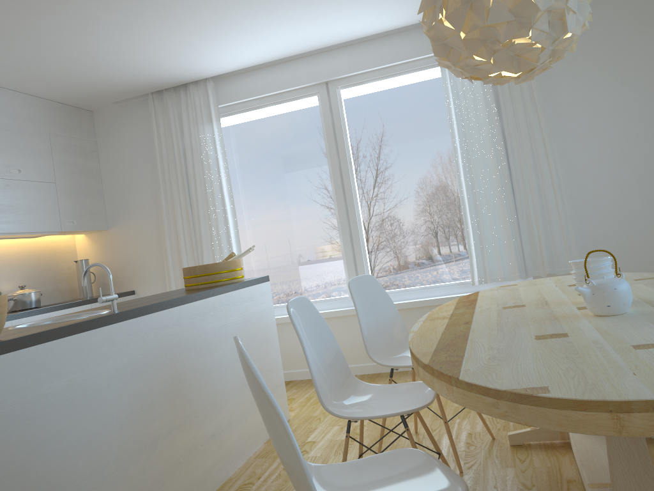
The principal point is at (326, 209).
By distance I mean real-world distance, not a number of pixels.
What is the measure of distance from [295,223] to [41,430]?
127 inches

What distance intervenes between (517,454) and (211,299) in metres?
1.68

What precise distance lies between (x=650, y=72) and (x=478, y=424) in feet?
9.21

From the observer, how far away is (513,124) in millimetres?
4259

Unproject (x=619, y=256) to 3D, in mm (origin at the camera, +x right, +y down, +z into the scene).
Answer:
(2122, 336, 4105)

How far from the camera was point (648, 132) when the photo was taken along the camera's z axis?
13.3 ft

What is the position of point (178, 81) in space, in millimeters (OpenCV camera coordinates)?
(-1302, -1124, 4956)

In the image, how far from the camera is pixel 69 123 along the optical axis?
16.7 ft

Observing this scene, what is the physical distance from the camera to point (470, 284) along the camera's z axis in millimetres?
4462

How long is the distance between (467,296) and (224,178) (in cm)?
278

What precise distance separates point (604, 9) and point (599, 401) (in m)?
3.91

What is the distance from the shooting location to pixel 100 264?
2.37 meters

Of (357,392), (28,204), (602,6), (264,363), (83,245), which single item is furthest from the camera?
(83,245)

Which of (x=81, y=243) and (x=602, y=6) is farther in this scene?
(x=81, y=243)

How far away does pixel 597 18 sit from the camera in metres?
4.17

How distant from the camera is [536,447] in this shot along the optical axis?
266cm

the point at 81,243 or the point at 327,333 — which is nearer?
the point at 327,333

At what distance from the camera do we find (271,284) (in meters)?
4.98

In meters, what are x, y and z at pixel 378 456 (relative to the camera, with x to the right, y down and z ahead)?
(0.15, 0.70, 1.61)

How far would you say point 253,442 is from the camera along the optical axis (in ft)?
10.4

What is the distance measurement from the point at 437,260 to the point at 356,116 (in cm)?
138

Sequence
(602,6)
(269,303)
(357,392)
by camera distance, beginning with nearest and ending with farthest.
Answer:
1. (357,392)
2. (269,303)
3. (602,6)

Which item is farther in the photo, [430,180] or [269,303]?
[430,180]
